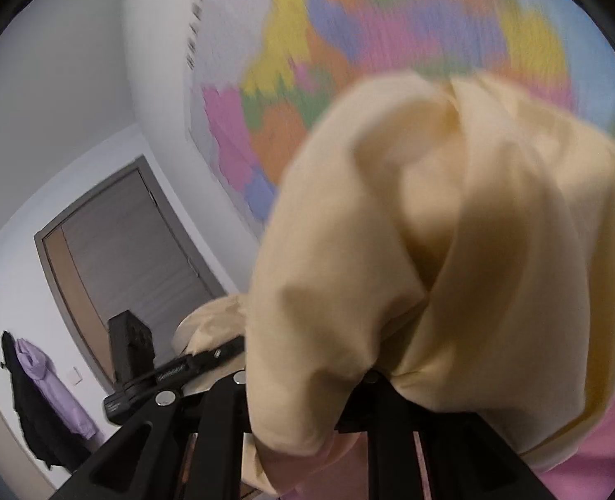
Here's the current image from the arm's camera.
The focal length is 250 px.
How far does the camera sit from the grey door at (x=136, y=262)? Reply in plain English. 43.8 in, roughly.
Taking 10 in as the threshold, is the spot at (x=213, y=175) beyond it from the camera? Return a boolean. True
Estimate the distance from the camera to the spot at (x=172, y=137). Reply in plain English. The depth is 27.1 in.
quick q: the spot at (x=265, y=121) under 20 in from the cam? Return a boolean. True
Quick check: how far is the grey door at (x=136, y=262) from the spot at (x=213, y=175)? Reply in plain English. approx 33.7 in
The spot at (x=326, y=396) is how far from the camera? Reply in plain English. Maybe 2.7 in.
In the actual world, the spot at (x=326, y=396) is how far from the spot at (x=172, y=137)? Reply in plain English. They're about 34.3 in apart.
